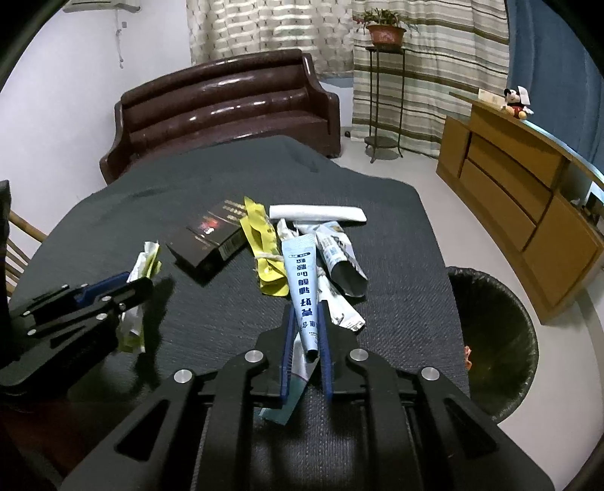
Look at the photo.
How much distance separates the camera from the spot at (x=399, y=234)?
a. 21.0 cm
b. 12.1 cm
a.
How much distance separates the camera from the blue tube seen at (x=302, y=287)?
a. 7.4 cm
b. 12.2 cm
b.
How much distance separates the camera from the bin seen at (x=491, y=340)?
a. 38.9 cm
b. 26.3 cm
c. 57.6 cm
b.
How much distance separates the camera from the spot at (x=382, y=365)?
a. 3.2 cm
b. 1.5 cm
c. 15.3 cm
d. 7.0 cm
d.
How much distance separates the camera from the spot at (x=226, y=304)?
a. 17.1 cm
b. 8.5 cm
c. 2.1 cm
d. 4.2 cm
a.
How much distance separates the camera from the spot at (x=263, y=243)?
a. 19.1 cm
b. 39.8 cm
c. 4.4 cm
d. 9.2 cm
a.
